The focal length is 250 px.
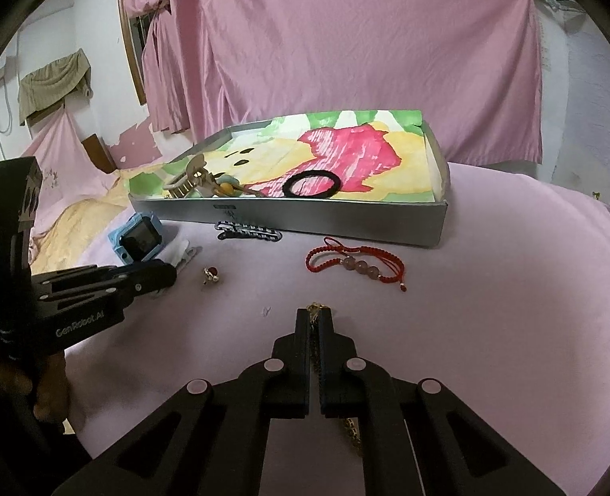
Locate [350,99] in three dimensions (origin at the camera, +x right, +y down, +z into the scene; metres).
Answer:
(0.174, -0.577, 0.815)

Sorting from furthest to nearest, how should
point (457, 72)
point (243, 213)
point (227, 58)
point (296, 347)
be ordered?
point (227, 58)
point (457, 72)
point (243, 213)
point (296, 347)

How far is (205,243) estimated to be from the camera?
20.4 cm

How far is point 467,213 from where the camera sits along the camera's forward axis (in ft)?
0.590

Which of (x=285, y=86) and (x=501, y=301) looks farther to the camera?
(x=285, y=86)

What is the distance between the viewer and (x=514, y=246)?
143 mm

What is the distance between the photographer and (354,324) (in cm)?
12.9

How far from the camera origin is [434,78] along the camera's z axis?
660 millimetres

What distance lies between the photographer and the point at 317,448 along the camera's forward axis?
0.083m

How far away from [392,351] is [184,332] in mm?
127

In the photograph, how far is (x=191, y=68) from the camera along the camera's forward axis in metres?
0.809

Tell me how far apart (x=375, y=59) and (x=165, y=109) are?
1273 millimetres

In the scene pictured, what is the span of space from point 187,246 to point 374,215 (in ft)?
0.525

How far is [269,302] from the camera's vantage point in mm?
149

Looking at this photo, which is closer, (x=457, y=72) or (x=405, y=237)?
(x=405, y=237)

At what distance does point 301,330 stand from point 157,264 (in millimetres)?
129

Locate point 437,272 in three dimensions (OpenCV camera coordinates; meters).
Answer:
(0.086, 0.015, 0.143)

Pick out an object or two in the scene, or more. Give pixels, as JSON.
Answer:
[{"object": "gold chain", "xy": [353, 432]}, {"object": "red beaded bracelet", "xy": [357, 262]}, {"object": "small gold ring", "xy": [211, 276]}]
